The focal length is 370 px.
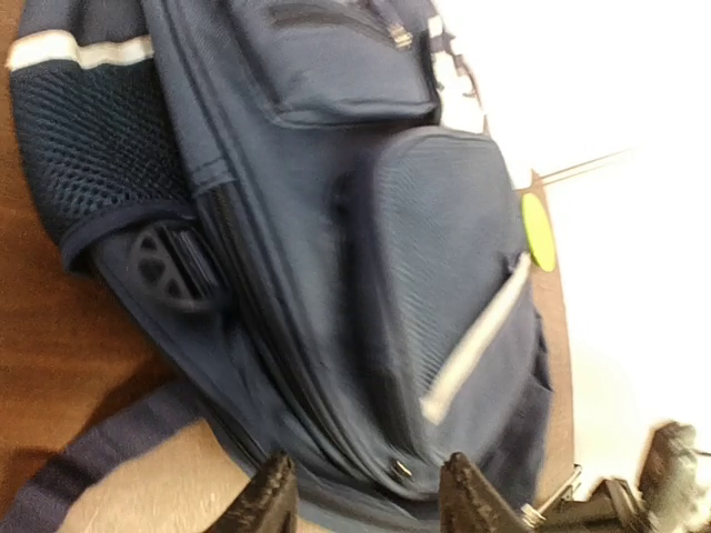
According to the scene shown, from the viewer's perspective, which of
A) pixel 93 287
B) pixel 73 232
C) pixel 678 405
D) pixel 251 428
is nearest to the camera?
pixel 73 232

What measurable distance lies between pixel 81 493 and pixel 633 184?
1.05 m

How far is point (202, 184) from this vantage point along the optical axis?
11.5cm

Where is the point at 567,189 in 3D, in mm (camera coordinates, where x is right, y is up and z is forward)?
(530, 232, 863)

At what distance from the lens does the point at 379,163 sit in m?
0.14

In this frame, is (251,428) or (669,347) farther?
(669,347)

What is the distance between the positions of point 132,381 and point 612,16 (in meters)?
0.73

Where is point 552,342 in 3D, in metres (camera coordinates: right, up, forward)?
(0.360, -0.124, 0.647)

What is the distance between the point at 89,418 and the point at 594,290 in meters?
0.93

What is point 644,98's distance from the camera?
0.56m

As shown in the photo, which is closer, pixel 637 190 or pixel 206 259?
pixel 206 259

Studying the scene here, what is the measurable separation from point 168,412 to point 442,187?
0.18m

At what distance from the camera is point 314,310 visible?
126 millimetres

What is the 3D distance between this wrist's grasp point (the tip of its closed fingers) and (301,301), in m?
0.06

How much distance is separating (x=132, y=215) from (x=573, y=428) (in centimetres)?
91.3

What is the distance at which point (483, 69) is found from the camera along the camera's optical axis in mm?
549

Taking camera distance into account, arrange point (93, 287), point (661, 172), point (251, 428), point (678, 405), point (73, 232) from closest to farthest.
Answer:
1. point (73, 232)
2. point (251, 428)
3. point (93, 287)
4. point (678, 405)
5. point (661, 172)

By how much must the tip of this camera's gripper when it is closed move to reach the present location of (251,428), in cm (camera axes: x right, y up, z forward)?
(-4.4, -0.5, 3.8)

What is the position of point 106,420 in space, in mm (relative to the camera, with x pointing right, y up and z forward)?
(-128, -71, 146)

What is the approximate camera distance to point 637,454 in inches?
23.96

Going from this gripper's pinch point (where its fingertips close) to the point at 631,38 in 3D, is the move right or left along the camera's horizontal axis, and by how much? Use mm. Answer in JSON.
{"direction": "right", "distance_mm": 452}

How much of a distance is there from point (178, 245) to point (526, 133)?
785mm

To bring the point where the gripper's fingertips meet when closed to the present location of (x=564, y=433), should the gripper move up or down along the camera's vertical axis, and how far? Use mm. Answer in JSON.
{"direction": "down", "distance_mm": 262}

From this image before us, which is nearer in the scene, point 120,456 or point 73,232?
point 73,232

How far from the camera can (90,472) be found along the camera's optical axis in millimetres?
132

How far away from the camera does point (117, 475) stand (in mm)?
142

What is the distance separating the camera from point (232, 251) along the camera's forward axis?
11.9cm
